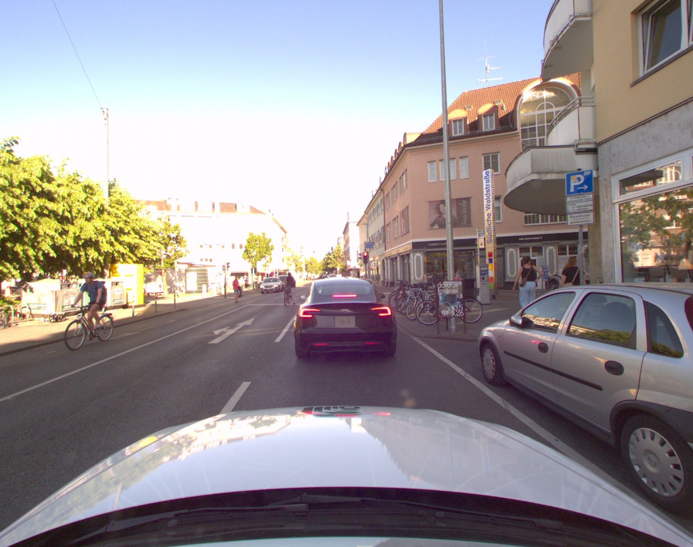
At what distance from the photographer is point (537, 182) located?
946 centimetres

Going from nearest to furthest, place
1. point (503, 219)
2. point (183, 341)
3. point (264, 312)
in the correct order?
point (183, 341), point (264, 312), point (503, 219)

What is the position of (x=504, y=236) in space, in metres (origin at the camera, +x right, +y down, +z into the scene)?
(11.07, -2.58, 25.68)

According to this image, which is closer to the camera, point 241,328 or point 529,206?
point 241,328

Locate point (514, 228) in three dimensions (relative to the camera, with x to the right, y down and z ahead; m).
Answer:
(11.76, -3.13, 25.56)

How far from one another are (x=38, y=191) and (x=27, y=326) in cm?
543

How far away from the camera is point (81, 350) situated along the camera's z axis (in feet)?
26.8

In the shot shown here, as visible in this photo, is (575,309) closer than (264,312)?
Yes

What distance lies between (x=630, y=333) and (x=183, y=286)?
45.0 metres

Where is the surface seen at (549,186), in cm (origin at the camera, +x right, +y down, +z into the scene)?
(544, -233, 988)

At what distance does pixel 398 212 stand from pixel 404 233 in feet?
11.5

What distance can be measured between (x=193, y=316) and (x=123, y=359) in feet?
27.2

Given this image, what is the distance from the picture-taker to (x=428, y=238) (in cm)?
2733

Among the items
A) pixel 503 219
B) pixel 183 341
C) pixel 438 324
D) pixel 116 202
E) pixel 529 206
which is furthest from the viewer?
pixel 503 219

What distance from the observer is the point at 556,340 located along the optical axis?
345 cm

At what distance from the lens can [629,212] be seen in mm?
8539

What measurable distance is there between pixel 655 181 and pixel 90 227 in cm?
2033

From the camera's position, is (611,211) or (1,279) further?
(1,279)

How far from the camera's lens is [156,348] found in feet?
25.1

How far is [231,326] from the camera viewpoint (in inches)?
419

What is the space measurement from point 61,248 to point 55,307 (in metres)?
3.44

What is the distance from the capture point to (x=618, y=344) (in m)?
2.83

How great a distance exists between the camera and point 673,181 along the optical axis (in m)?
7.19
